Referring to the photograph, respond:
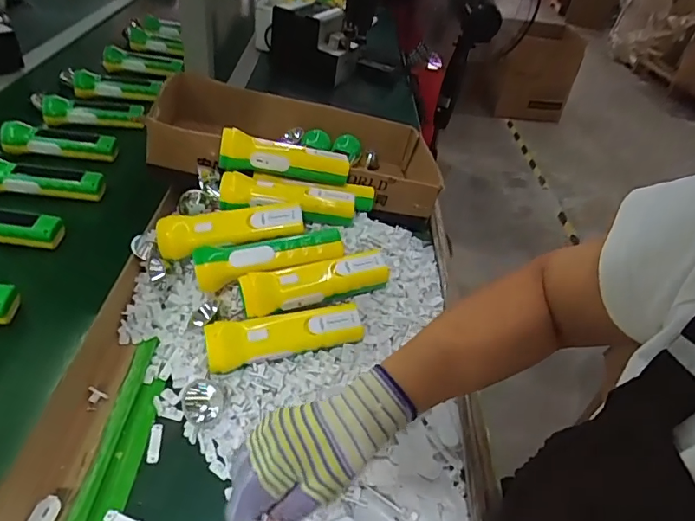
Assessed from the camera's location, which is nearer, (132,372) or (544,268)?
(544,268)

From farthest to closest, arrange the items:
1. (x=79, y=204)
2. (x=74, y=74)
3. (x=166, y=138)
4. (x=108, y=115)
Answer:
(x=74, y=74) → (x=108, y=115) → (x=79, y=204) → (x=166, y=138)

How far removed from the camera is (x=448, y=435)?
0.486m

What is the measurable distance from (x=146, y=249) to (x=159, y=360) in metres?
0.146

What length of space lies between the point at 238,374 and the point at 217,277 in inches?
4.22

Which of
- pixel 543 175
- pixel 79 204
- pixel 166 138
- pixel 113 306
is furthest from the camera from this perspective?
pixel 543 175

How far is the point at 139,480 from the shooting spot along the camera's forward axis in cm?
43.6

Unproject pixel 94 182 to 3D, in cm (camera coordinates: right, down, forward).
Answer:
(-38.0, -11.7, 73.4)

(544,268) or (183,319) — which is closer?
(544,268)

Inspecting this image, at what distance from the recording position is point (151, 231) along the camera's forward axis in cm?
58.8

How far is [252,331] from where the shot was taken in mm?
497

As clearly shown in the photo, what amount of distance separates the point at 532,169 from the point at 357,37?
182.7 cm

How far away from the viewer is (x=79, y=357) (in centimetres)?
50.3

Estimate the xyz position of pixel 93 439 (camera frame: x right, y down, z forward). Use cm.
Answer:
(-23.5, 16.5, 45.2)

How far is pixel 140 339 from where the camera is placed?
1.778 feet

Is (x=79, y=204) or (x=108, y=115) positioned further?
(x=108, y=115)

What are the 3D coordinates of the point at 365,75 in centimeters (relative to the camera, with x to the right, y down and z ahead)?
(4.7, -49.1, 130.1)

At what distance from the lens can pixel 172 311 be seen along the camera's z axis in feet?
1.849

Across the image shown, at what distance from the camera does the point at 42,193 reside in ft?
2.387

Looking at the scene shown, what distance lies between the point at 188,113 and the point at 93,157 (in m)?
0.186

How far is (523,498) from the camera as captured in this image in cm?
29.7

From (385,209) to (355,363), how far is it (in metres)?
0.281

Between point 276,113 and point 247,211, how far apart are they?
0.359 meters
